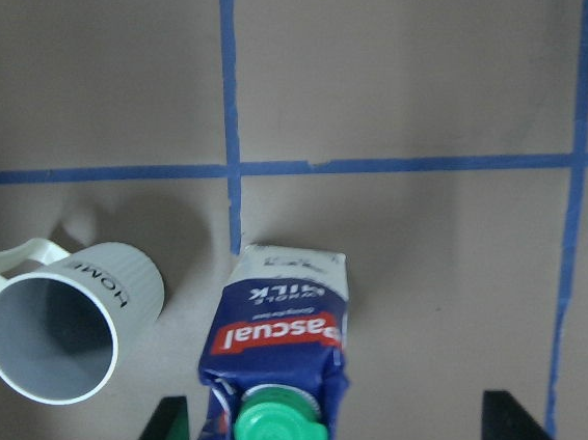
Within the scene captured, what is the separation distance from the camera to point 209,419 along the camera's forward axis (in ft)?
0.666

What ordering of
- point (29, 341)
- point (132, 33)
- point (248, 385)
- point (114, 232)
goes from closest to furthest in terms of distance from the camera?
point (248, 385), point (29, 341), point (132, 33), point (114, 232)

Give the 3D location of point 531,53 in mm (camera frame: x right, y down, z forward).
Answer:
(161, -113, 324)

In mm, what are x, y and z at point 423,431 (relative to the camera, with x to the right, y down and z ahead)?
(104, 170, 381)

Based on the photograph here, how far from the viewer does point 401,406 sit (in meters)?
0.378

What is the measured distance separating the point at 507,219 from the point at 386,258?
0.091 metres

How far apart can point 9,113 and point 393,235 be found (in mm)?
294

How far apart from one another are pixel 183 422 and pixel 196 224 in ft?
0.766

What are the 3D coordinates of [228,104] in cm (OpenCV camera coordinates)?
(-4.7, -8.2, 34.3)

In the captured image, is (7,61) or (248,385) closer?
(248,385)

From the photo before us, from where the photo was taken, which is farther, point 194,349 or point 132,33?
point 194,349

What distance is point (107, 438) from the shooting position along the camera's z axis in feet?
1.313

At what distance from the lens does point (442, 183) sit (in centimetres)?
34.4

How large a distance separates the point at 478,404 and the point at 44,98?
1.318 feet

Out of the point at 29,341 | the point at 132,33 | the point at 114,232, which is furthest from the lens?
the point at 114,232

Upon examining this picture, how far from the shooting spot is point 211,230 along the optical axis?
36.1 centimetres

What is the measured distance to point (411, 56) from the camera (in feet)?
1.080

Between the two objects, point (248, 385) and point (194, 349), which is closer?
point (248, 385)

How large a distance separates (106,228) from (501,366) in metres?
0.321

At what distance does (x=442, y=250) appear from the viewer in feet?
1.159

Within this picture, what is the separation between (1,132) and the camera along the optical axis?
1.169 feet

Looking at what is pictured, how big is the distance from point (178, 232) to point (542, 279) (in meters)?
0.274

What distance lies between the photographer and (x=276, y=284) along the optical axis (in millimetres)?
241
